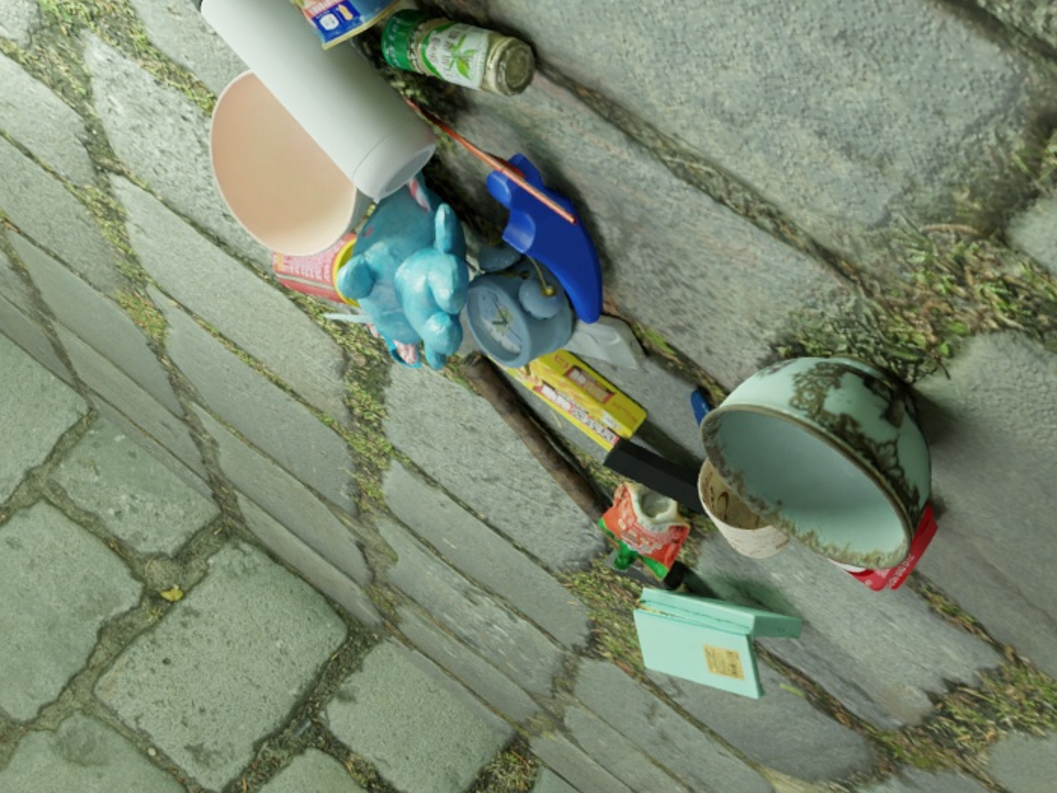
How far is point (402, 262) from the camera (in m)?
1.042
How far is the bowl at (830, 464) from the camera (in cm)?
92.8
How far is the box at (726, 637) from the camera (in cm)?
139.8
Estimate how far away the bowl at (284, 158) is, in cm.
111.4
